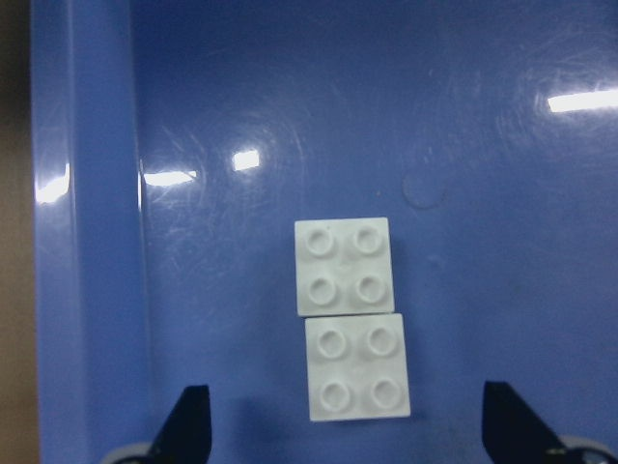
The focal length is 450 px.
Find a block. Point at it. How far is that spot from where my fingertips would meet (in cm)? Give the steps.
Where the fingertips would meet: at (344, 397), depth ≈ 16.0 cm
Block: at (357, 372), depth ≈ 14.0 cm
Forward = object depth - fingertip depth = 14.0 - 16.0 = -2.0 cm
Right of the fingertips ≈ 0.3 cm
Down from the fingertips ≈ -1.5 cm
Straight-line distance = √(forward² + right² + down²) = √((-2.0)² + 0.3² + (-1.5)²) = 2.5 cm
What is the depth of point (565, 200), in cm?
17.1
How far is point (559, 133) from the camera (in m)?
0.17
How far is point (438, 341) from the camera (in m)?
0.16
